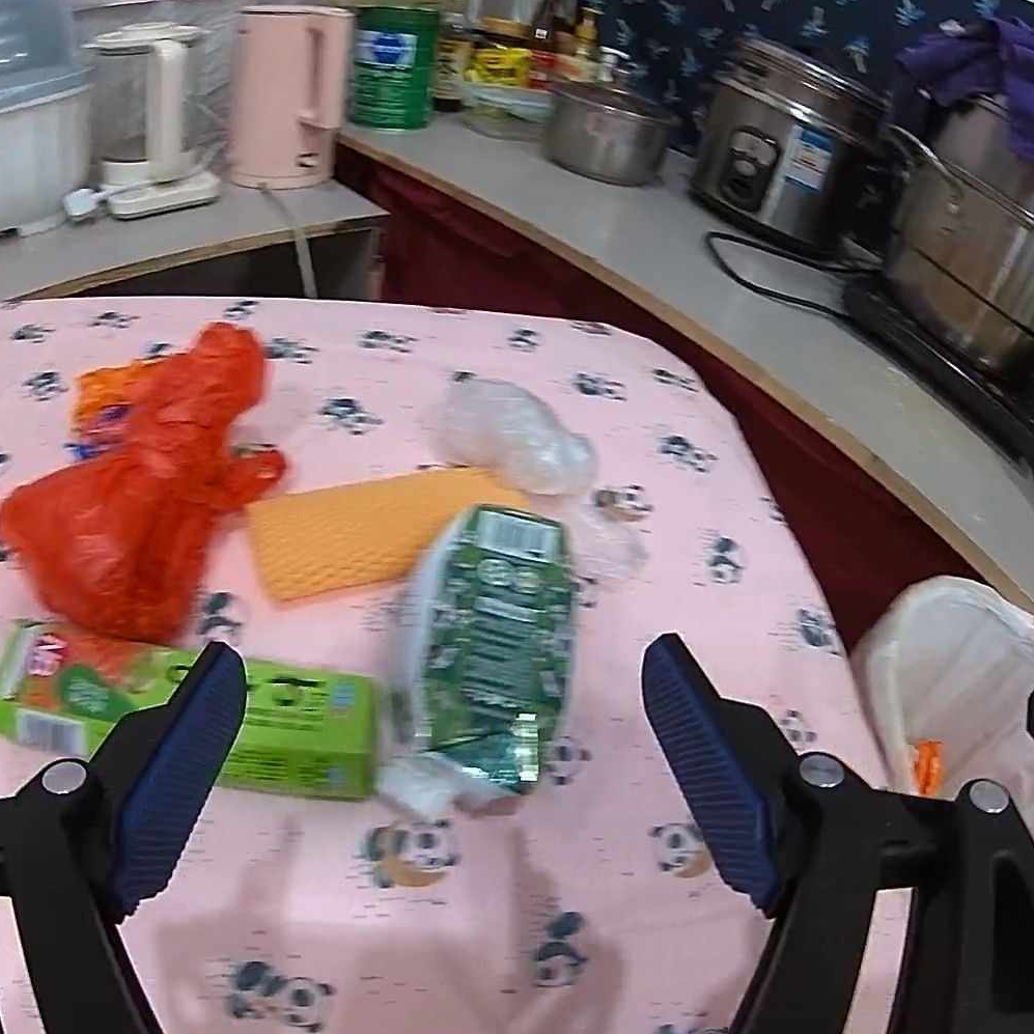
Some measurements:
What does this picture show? It shows a gripper over a kitchen table littered with bags and packaging, with counters of appliances and cookware behind.
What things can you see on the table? A red plastic bag, an orange wrapper, an orange sponge-like cloth, a green box, a green and white package and some clear crumpled plastic.
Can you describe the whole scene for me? A pink tablecloth with a panda pattern covers a table scattered with plastic bags, packaging and an orange textured cloth, with two dark gripper fingers reaching in from the sides. Behind it are counters holding a pink kettle, a glass jug appliance, a green can, bottles and metal pots. A bin with a pale liner stands to the right of the table.
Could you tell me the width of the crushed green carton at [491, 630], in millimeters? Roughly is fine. 72 millimeters
